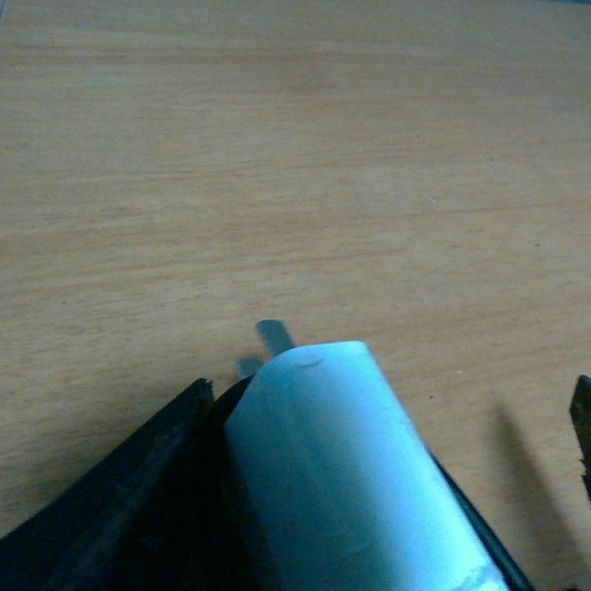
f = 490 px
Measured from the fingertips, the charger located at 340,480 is 3.3cm away.
